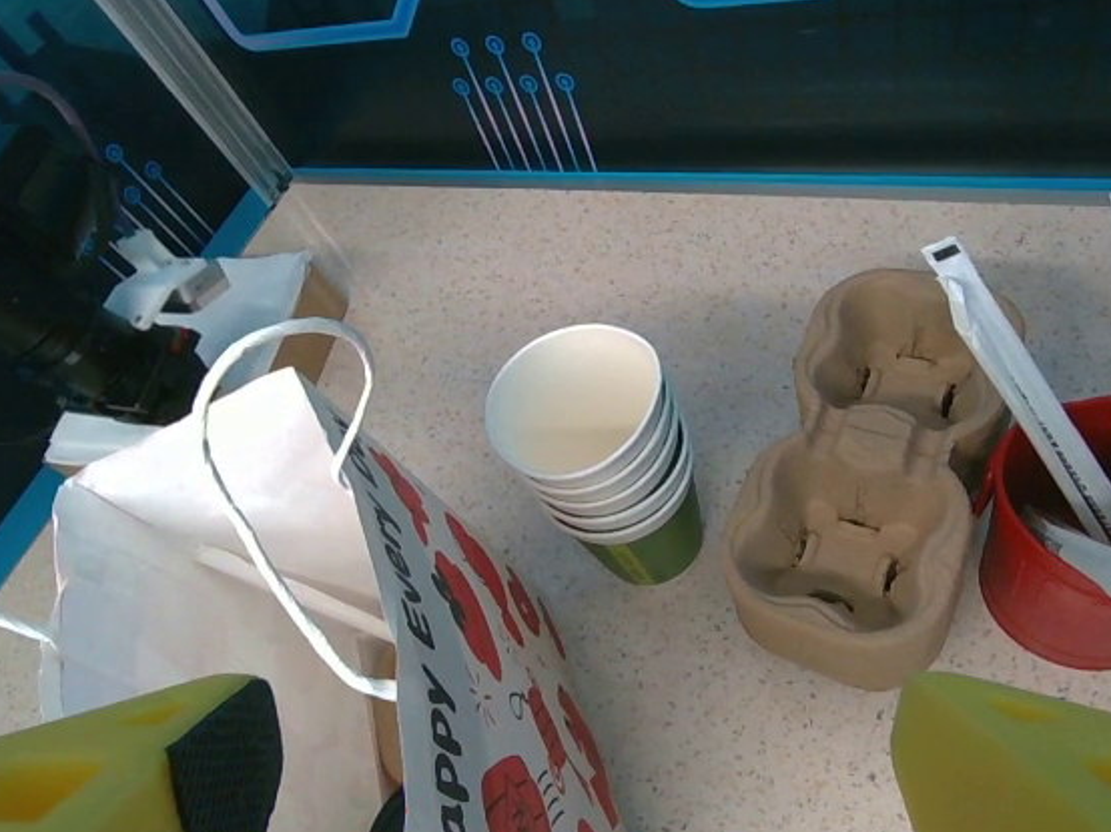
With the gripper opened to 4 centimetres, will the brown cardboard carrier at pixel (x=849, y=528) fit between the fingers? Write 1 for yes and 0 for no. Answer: 0
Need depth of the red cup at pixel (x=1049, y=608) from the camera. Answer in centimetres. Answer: The red cup at pixel (x=1049, y=608) sits about 36.1 centimetres away.
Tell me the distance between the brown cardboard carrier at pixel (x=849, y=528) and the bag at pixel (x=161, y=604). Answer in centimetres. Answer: 33.0 centimetres
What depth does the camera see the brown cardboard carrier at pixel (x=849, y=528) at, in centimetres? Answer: It's about 40.7 centimetres away.
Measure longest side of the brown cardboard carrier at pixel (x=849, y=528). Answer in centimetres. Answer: I'd say 21.8 centimetres.
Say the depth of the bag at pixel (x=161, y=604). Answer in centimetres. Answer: Maybe 33.7 centimetres.
